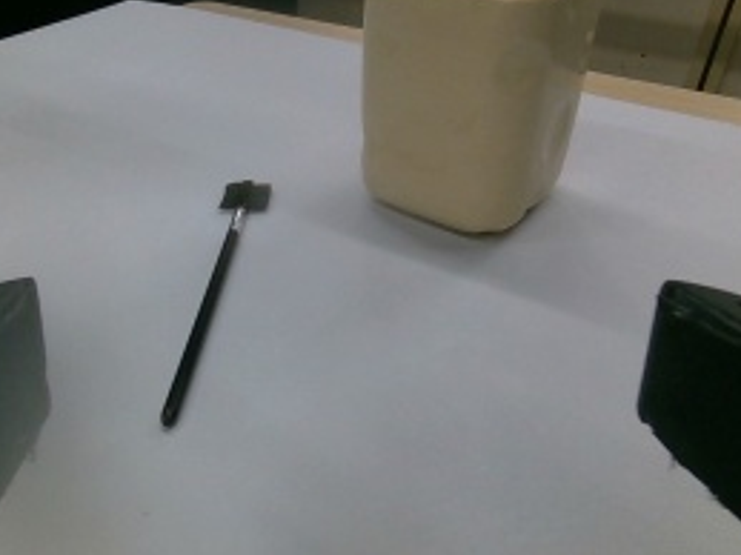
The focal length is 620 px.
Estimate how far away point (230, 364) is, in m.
0.233
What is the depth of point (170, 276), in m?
0.279
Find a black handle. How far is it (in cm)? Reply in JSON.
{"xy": [170, 413], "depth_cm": 21.2}
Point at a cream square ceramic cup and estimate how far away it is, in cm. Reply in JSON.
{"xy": [482, 10], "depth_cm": 22.9}
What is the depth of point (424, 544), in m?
0.173
